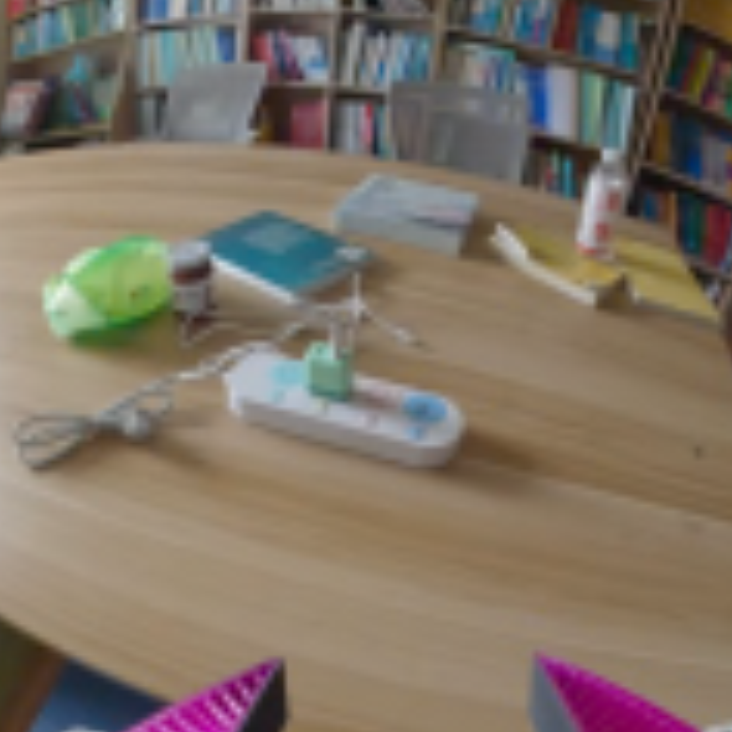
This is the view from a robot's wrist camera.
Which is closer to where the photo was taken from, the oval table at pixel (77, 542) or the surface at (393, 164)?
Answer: The oval table at pixel (77, 542)
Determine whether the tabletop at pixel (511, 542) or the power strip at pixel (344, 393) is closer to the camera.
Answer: The tabletop
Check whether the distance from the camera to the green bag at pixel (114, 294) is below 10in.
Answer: No
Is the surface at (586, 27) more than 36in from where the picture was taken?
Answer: Yes
